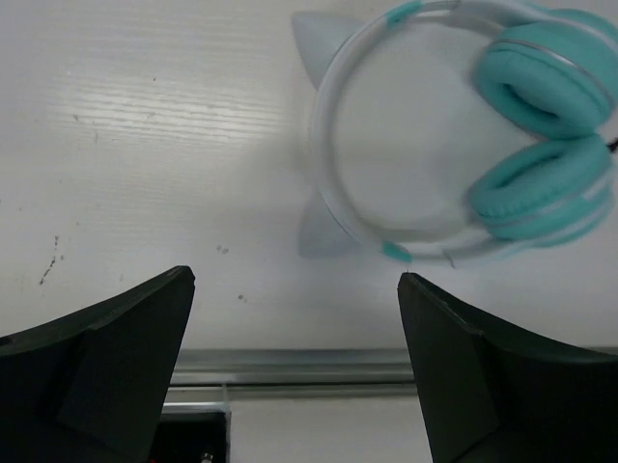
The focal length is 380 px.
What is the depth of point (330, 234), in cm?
29.1
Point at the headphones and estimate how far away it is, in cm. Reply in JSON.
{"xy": [547, 72], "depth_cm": 21.5}
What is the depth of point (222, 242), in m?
0.283
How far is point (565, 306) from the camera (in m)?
0.329
